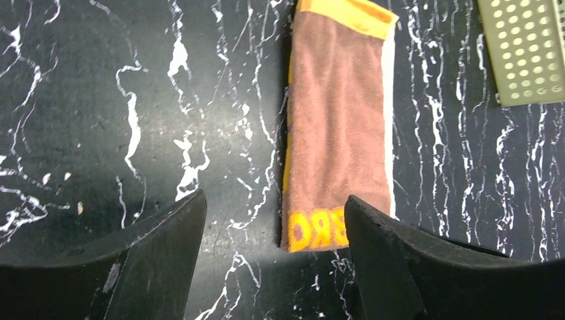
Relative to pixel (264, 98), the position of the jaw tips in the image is lower.
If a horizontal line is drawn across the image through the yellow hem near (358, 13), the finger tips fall below it.
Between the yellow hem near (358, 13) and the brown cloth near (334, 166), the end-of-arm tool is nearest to the brown cloth.
